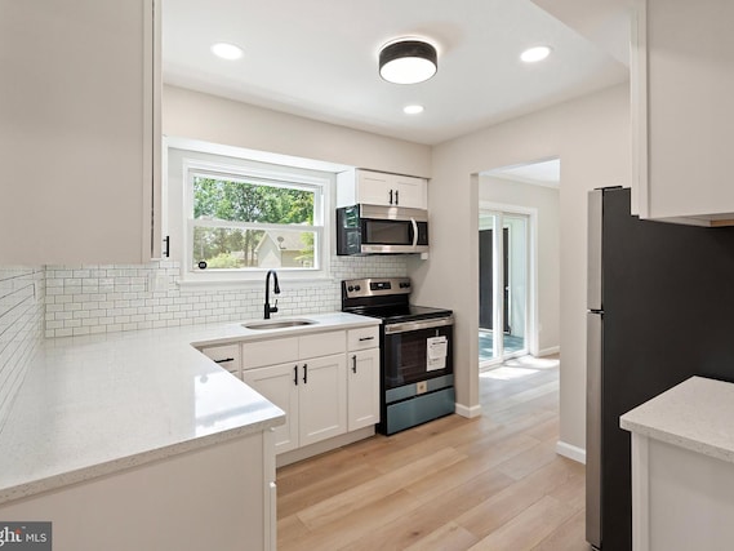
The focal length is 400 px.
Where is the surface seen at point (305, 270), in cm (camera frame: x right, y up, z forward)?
(-53, 4, 349)

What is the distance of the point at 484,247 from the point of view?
542 cm

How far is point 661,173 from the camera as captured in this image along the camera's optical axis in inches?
50.1

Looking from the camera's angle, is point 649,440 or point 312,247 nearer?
point 649,440

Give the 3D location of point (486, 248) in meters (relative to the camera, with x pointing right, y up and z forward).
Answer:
(1.62, 0.36, 5.39)

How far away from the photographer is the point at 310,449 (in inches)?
113

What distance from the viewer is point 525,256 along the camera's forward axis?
556 cm

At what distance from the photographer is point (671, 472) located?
3.69ft

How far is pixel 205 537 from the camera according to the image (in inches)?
42.9

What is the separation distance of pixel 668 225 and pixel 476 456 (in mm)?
1968

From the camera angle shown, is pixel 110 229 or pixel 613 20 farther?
pixel 613 20

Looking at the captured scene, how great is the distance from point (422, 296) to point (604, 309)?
224 cm

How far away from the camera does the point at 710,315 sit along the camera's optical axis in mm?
1463

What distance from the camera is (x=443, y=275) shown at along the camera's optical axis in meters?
3.71

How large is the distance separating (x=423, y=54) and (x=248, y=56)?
37.2 inches

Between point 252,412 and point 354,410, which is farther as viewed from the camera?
point 354,410

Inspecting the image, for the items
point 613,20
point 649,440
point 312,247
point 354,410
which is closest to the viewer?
point 649,440

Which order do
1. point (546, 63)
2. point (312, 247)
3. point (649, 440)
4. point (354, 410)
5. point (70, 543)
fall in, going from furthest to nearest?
point (312, 247)
point (354, 410)
point (546, 63)
point (649, 440)
point (70, 543)

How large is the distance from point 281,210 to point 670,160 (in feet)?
9.02

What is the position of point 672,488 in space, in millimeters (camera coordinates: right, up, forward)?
(867, -603, 1123)

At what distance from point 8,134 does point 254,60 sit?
1.60m

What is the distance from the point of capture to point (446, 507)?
2218 mm

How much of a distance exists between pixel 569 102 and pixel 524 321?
139 inches
